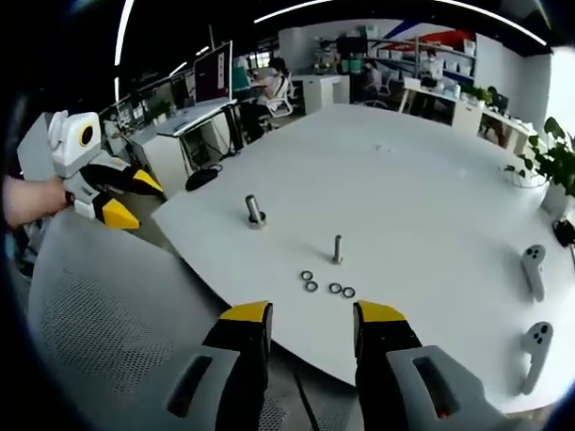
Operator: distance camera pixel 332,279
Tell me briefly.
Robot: From the lens, pixel 332,279 is about 0.277 m away.
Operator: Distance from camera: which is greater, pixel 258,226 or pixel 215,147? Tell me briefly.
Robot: Out of pixel 258,226 and pixel 215,147, the one further from the camera is pixel 215,147.
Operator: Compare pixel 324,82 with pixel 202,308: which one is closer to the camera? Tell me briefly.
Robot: Between pixel 324,82 and pixel 202,308, the one closer to the camera is pixel 202,308.
